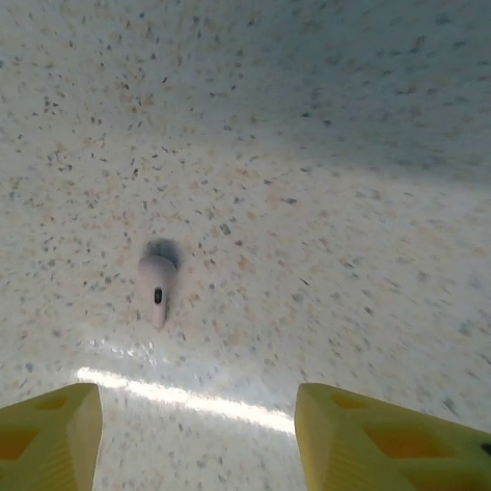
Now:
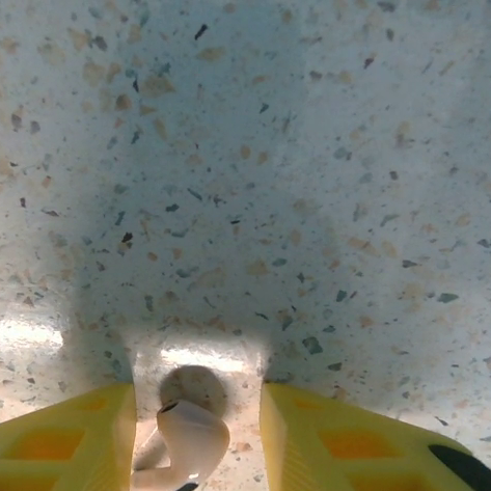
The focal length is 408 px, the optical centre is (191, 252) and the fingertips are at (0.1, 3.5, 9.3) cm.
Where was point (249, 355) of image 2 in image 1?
[193, 234]
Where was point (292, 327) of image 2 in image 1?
[214, 218]
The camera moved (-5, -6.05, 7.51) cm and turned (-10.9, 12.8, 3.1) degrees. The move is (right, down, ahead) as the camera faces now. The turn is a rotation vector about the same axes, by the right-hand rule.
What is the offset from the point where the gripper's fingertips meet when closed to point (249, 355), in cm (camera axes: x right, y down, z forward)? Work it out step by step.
In image 1: (193, 234)
Lens distortion: small
Without the rotation = (193, 234) rotated by (10.9, -12.8, -3.1) degrees = (96, 155)
Disparity in y = 155 - 355 = -200 px
Pixels from centre = 155 - 252 = -97 px
Depth = (focal length * move down - pixels from centre * move ahead) / disparity = (408 * (-6.05) - (-97) * 7.51) / (-200) = (-2468.4 - (-728.47)) / (-200) = -1739.93 / (-200) = 8.7 cm
Right of the camera = (x - centre x) * depth / focal length = (249 - 191) * 8.7 / 408 = 1.2 cm
Down from the camera = (y - centre y) * depth / focal length = (355 - 252) * 8.7 / 408 = 2.2 cm
From the fingertips = (right, down, depth) - fingertips = (1.2, 2.2, 8.7) - (0.1, 3.5, 9.3) = (1.1, -1.3, -0.6) cm
If I closed now, would that point be between the fingertips? maybe
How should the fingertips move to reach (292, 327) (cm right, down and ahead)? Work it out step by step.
In image 1: (214, 218)
Lens distortion: small
Without the rotation = (214, 218) rotated by (10.9, -12.8, -3.1) degrees = (117, 138)
Disparity in y = 138 - 327 = -189 px
Pixels from centre = 138 - 252 = -114 px
Depth = (focal length * move down - pixels from centre * move ahead) / disparity = (408 * (-6.05) - (-114) * 7.51) / (-189) = (-2468.4 - (-856.14)) / (-189) = -1612.26 / (-189) = 8.5 cm
Right of the camera = (x - centre x) * depth / focal length = (292 - 191) * 8.5 / 408 = 2.1 cm
Down from the camera = (y - centre y) * depth / focal length = (327 - 252) * 8.5 / 408 = 1.6 cm
From the fingertips = (right, down, depth) - fingertips = (2.1, 1.6, 8.5) - (0.1, 3.5, 9.3) = (2.0, -1.9, -0.8) cm
If I closed now, would that point be between the fingertips? no
